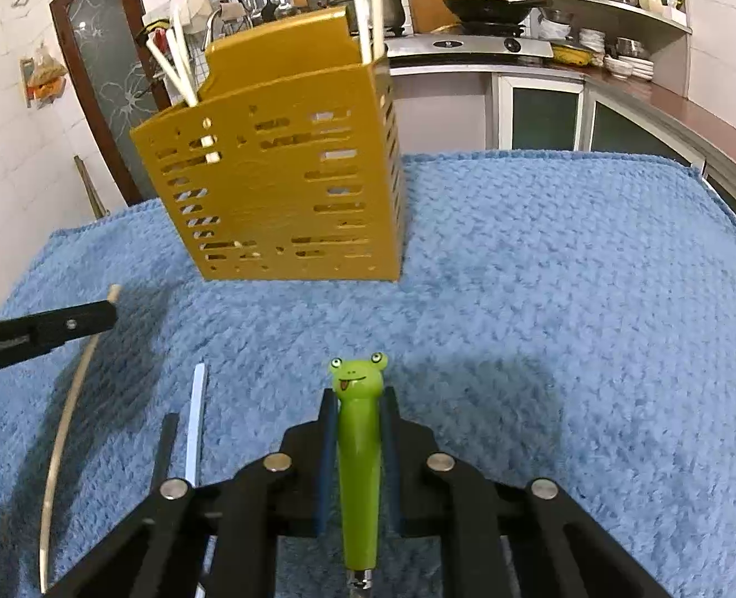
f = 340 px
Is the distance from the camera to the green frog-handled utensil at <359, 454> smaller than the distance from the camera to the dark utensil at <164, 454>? yep
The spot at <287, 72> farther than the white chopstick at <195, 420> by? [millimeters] approx. 34 millimetres
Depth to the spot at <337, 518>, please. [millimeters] approx. 121 millimetres
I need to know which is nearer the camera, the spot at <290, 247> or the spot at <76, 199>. the spot at <290, 247>
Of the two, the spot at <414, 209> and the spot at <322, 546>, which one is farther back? the spot at <414, 209>
